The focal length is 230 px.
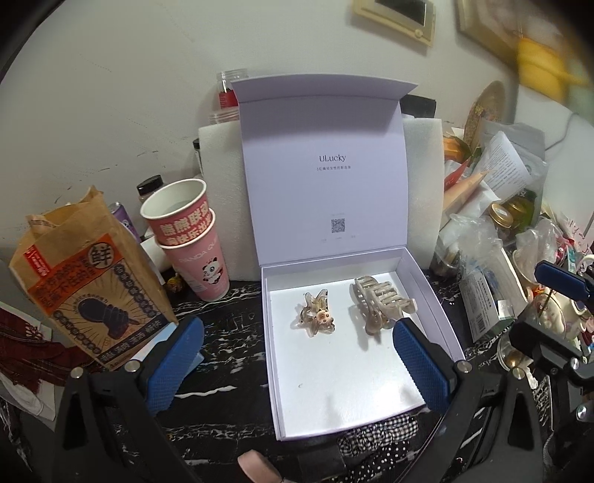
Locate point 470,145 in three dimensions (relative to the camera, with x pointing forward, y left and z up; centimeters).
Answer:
(39.3, -43.1, 26.1)

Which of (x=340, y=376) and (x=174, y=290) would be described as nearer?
(x=340, y=376)

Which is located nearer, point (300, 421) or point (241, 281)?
point (300, 421)

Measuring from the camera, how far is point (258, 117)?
0.249 meters

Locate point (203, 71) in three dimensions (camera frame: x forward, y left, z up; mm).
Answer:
(311, 179, 348)

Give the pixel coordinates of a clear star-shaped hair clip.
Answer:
[316,315]

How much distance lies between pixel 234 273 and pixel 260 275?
43 mm

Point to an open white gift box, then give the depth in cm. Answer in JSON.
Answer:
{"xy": [437, 305], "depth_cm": 25.3}

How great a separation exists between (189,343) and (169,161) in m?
0.455

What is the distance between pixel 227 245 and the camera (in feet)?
1.081

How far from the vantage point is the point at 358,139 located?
26.9cm

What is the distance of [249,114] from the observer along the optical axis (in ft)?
0.810

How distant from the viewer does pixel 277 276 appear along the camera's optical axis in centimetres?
32.9

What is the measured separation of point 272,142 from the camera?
262mm

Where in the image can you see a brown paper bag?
(85, 282)

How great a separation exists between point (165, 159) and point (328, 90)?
0.366 m

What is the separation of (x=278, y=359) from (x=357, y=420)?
0.129 m

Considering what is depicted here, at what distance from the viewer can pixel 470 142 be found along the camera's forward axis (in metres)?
0.391

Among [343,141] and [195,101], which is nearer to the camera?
[343,141]

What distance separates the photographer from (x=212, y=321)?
0.319 m
